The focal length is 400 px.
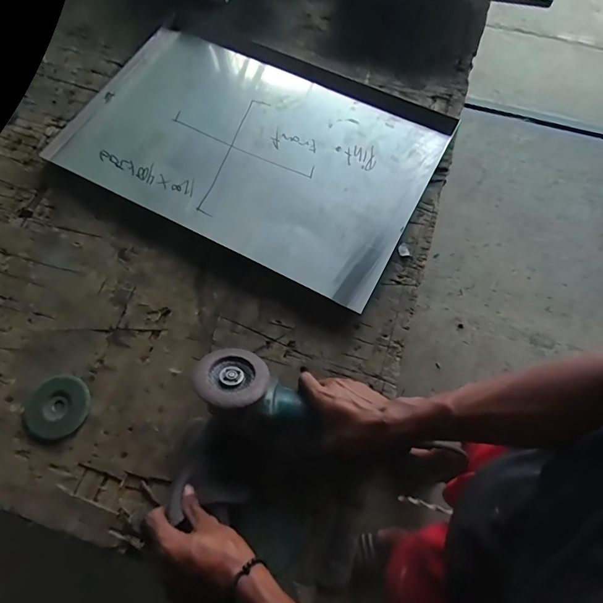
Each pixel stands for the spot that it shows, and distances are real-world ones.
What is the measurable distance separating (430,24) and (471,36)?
87mm

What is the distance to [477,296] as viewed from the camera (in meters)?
1.47

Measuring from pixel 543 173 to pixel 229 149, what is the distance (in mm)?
1494

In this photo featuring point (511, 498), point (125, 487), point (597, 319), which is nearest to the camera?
point (511, 498)

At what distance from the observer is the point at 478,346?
1.40 meters

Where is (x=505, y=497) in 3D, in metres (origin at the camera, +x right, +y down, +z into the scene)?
(0.235, 0.227, 0.459)

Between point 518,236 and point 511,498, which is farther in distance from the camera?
point 518,236

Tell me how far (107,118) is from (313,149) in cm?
39.6

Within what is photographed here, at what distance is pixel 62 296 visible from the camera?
0.63 metres

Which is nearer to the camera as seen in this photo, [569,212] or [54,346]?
[54,346]

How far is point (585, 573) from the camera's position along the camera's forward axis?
0.27 metres

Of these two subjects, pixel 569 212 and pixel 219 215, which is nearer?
pixel 219 215

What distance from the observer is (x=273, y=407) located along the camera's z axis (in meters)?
0.50

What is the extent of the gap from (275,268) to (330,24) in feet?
1.94

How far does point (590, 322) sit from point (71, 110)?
169.5 centimetres

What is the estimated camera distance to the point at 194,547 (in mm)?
406

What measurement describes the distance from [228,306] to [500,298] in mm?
1195

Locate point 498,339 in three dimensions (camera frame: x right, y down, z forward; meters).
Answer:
(0.706, 0.136, 1.421)

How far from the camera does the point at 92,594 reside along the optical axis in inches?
52.07

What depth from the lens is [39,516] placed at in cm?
51.8

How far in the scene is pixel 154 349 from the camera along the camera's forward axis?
1.992ft

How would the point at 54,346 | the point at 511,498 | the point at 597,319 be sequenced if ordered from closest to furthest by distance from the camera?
1. the point at 511,498
2. the point at 54,346
3. the point at 597,319

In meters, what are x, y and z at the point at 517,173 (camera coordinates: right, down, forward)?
(0.903, -0.536, 1.663)
